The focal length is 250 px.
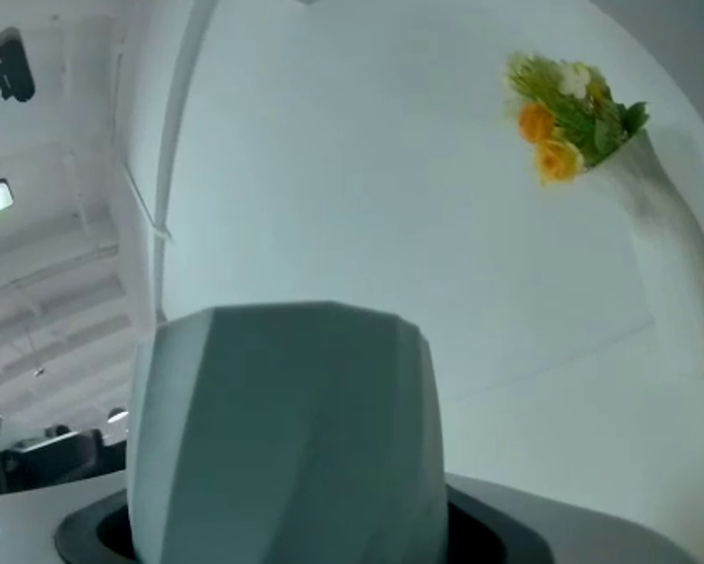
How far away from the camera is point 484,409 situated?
18.39 inches

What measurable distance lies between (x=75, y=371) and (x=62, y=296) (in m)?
2.066

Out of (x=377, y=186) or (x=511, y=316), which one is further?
(x=377, y=186)

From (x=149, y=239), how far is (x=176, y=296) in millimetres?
424

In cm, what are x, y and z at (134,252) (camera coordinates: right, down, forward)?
(-188.5, -35.6, 174.9)

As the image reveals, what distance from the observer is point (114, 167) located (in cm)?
145.8

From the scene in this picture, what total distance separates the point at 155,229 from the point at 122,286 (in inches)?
111.39

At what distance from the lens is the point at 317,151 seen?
56.1 cm

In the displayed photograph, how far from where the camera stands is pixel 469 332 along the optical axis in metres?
0.466

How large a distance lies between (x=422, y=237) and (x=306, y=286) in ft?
1.134

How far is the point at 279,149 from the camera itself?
24.51 inches

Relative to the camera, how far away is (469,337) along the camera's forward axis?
18.39 inches

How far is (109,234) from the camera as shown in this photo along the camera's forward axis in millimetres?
2019

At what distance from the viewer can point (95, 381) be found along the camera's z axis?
10.650 feet

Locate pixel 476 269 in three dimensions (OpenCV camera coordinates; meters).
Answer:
(0.215, -0.026, 0.438)

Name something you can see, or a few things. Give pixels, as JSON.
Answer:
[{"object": "cup", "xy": [282, 491]}]

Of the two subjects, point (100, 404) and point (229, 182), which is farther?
point (100, 404)

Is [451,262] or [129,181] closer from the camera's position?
[451,262]
